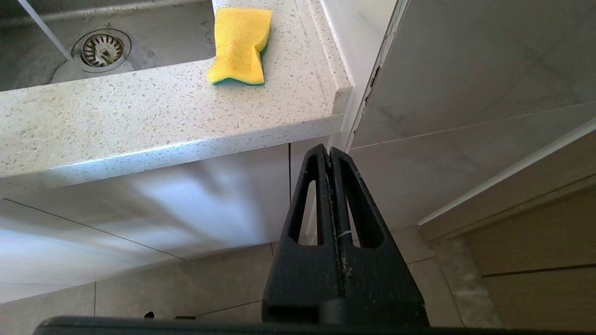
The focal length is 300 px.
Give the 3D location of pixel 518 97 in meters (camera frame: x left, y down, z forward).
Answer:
(-0.256, -0.082, 0.350)

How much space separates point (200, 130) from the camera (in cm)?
30.5

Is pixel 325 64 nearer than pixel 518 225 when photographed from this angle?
Yes

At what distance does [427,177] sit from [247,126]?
423 mm

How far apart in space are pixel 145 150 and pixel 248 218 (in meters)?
0.456

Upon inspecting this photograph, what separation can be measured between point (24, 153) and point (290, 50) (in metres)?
0.293

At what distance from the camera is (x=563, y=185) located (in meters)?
0.582

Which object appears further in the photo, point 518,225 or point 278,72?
point 518,225

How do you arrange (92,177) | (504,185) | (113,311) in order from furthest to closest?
(113,311) → (504,185) → (92,177)

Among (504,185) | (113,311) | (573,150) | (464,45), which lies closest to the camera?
(464,45)

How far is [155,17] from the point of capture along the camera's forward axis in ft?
2.080

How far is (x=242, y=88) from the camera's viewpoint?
325 millimetres

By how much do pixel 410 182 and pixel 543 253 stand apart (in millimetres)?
449

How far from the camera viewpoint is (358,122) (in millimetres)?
310

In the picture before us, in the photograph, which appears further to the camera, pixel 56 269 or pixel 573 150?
pixel 56 269

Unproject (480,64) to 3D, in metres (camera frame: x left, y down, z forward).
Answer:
(-0.161, -0.092, 0.267)

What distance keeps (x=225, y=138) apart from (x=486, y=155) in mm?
480

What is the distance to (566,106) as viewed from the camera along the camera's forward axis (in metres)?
0.410

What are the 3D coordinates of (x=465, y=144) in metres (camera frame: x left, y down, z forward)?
(-0.255, -0.034, 0.463)

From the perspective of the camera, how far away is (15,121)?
0.308 metres

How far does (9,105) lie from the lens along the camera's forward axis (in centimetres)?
31.5

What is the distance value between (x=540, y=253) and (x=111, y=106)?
0.957m

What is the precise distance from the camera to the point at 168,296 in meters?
1.059
